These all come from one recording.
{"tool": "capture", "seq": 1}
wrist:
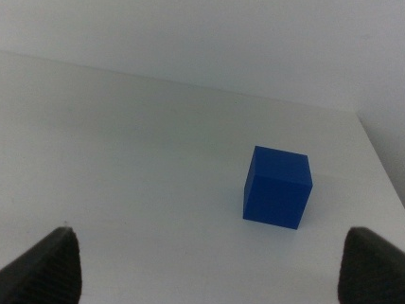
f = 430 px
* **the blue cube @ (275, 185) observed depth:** 36.2cm
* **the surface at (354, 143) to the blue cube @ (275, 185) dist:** 24.2cm
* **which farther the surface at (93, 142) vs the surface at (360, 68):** the surface at (360, 68)
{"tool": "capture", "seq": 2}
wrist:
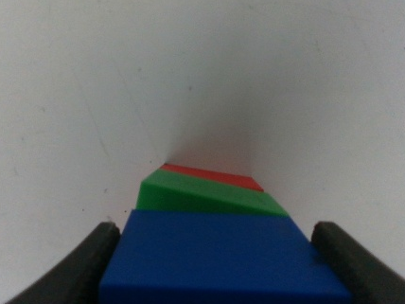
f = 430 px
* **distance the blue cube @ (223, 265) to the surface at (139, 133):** 13.5cm
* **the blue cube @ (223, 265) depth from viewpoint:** 10.3cm
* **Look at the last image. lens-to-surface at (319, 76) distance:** 23.2cm
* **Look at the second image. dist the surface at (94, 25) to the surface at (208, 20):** 6.1cm
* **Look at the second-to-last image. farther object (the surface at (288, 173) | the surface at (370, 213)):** the surface at (370, 213)
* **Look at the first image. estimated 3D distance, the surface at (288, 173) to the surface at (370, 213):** 11.8cm
